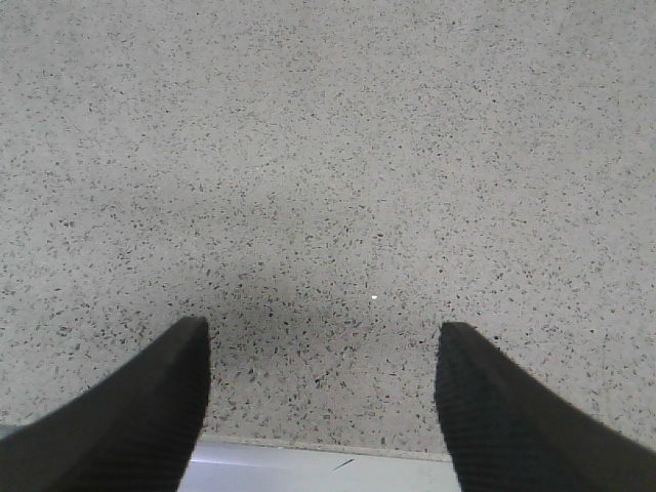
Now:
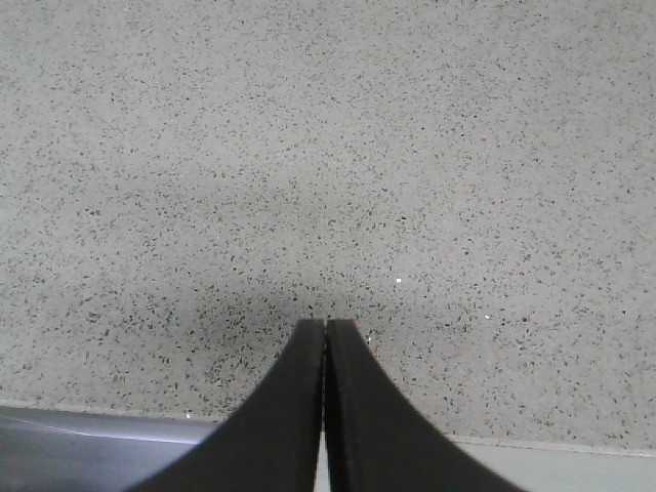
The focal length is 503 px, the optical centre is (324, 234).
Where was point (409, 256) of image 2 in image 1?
[385, 273]
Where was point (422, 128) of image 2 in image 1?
[400, 147]
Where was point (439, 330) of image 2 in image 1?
[413, 347]
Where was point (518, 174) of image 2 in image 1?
[491, 194]
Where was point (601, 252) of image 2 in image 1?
[570, 272]
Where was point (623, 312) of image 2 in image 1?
[591, 331]
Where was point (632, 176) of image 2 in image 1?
[601, 199]
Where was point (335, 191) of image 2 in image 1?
[313, 207]
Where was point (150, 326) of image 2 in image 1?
[122, 340]
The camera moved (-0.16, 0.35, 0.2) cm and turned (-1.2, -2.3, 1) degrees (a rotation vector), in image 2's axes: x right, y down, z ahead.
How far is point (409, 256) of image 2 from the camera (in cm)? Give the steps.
In image 1: (385, 273)
Lens distortion: small
Corrected for the turn = (385, 273) rotated by (1.2, 2.3, -1) degrees = (406, 261)
Shift in y = 261 - 256 = 5 px, too small to triangulate
Depth by eye ≈ 31.7 cm
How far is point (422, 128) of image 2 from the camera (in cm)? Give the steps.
In image 1: (400, 147)
Lens distortion: small
Corrected for the turn = (400, 147) rotated by (1.2, 2.3, -1) degrees = (419, 134)
Shift in y = 134 - 128 = 6 px, too small to triangulate
Depth by eye ≈ 36.1 cm
